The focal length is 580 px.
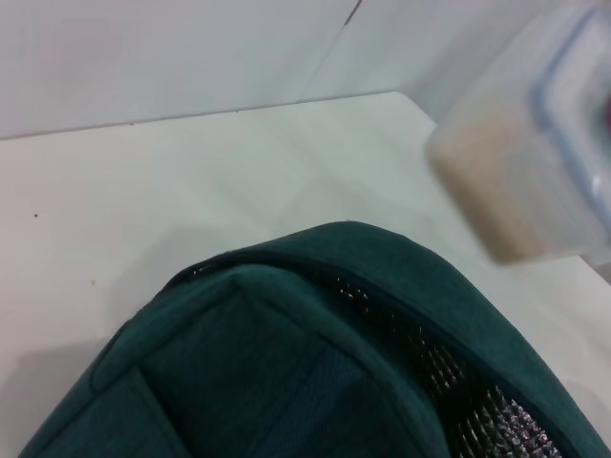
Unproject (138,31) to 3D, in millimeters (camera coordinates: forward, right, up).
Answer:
(404, -111, 138)

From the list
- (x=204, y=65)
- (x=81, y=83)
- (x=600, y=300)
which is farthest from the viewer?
(x=600, y=300)

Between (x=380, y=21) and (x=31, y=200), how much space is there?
16.47 inches

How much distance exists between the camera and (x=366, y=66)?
70.6 centimetres

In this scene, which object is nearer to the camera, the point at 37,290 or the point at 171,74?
the point at 37,290

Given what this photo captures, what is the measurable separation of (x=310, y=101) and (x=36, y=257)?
0.412m

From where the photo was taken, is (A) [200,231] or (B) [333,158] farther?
(B) [333,158]

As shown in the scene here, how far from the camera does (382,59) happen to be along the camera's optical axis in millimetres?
720

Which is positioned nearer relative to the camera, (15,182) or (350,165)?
(15,182)

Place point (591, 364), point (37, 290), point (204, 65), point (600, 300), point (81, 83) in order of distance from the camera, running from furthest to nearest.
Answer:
point (600, 300), point (591, 364), point (204, 65), point (81, 83), point (37, 290)

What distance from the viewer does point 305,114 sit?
664 mm

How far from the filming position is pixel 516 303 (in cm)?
63.0

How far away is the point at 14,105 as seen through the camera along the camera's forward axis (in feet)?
1.265

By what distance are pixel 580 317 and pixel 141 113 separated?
539 mm

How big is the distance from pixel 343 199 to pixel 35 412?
36.4cm

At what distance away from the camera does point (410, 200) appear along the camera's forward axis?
66.4 cm

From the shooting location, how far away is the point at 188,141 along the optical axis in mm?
514

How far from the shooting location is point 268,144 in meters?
0.582

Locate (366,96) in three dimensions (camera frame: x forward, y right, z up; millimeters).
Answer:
(786, 90, 182)

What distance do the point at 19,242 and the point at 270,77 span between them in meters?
0.305

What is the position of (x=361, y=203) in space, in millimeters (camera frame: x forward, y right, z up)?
(601, 64, 29)

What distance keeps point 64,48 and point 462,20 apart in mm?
582

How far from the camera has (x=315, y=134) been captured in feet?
2.126
